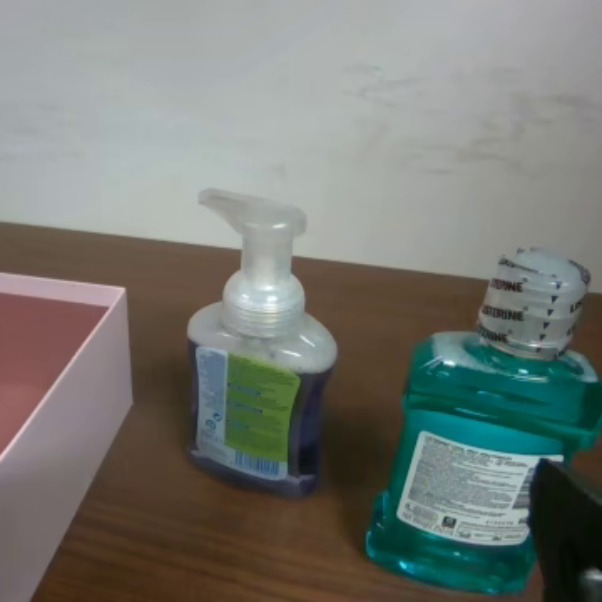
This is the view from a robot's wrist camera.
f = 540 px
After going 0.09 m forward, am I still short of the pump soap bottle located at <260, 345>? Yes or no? Yes.
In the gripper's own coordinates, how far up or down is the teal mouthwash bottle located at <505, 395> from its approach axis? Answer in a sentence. Move 0.049 m down.
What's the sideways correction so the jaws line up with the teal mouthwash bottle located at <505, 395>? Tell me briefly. Best guess: 0.105 m right.
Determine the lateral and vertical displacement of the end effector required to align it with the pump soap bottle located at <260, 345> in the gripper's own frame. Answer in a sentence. You'd move 0.013 m right and 0.062 m down.
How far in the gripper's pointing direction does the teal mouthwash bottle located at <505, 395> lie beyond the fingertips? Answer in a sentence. It's 0.103 m.
